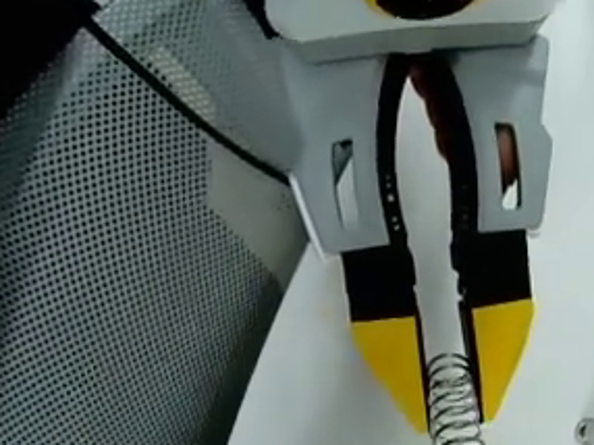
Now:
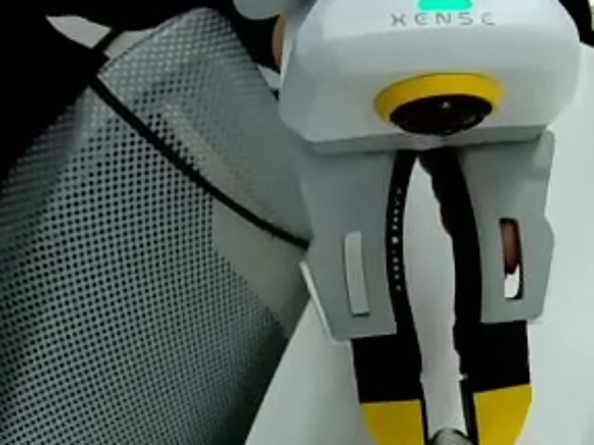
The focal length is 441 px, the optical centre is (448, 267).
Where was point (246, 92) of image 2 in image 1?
[238, 31]
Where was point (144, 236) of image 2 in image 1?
[136, 183]
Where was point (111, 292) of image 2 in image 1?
[103, 243]
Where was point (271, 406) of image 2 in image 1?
[272, 358]
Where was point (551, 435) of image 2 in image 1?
[564, 378]
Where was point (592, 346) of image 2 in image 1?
out of view
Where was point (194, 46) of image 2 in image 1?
out of view
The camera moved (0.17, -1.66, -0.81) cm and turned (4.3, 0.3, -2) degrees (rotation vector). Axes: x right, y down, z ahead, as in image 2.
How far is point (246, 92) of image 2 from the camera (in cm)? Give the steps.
In image 1: (238, 31)
Lens distortion: too large to triangulate
Depth by eye ~ 19.3 cm
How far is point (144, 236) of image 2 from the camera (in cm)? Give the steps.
In image 1: (136, 183)
Lens distortion: too large to triangulate
Depth by eye ~ 17.5 cm
